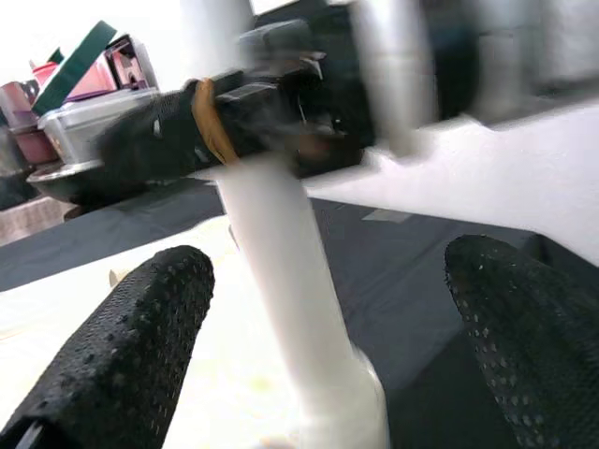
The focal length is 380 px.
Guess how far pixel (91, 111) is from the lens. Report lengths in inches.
Around 34.0 inches.

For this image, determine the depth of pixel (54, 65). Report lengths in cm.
Around 92.8 centimetres.

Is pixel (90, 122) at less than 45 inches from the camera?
Yes.

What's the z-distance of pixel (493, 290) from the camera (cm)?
Around 7.8 centimetres.

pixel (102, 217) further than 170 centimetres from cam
No.

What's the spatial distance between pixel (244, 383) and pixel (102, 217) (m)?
Around 0.707 metres.

